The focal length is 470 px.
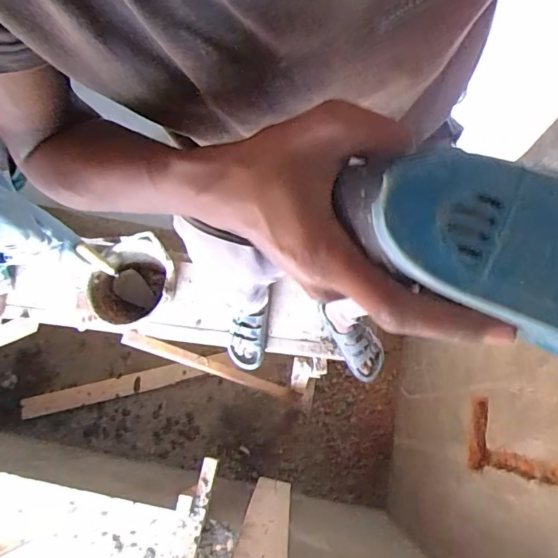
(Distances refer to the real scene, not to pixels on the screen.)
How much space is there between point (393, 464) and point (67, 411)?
1552 millimetres

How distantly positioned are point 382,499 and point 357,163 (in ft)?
7.288

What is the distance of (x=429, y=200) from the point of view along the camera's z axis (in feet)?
0.502

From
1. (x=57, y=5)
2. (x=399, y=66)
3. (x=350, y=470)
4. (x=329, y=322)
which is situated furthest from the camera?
(x=350, y=470)

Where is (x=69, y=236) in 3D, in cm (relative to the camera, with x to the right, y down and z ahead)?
(-54.4, -11.0, 121.9)

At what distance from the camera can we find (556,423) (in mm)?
980

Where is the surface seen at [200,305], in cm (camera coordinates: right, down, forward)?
(-24.0, 8.3, 144.8)

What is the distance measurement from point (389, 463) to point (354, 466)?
16.3cm

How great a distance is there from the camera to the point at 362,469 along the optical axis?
7.123 ft

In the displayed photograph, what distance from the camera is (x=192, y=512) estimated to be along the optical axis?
1.266m

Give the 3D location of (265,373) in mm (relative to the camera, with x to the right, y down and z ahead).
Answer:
(-61, 424, 2116)

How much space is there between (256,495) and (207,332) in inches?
29.30

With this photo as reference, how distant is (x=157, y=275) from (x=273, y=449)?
1.399 meters

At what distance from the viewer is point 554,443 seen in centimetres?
97.2

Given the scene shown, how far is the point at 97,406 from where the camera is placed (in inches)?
89.97

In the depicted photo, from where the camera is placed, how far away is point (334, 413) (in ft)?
7.398

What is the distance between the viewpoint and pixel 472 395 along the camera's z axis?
1.445 metres

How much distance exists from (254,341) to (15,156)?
3.535 ft

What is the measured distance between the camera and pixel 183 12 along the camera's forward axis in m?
0.253

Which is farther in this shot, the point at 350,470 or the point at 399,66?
the point at 350,470

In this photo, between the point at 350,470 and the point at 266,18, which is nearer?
the point at 266,18

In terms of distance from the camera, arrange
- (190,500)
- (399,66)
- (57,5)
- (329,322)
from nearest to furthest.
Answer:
(57,5), (399,66), (190,500), (329,322)

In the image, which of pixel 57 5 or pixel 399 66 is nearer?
pixel 57 5
